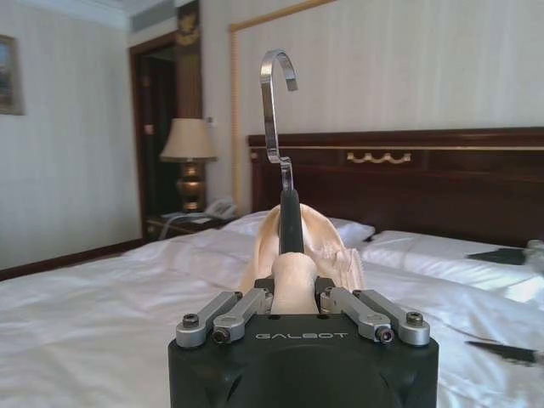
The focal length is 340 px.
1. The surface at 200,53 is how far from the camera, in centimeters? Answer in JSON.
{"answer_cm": 271.3}
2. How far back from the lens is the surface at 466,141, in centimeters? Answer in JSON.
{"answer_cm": 157.3}
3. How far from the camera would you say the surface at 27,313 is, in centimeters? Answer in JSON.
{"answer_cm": 104.3}
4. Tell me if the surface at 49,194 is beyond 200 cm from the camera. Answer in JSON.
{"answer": true}
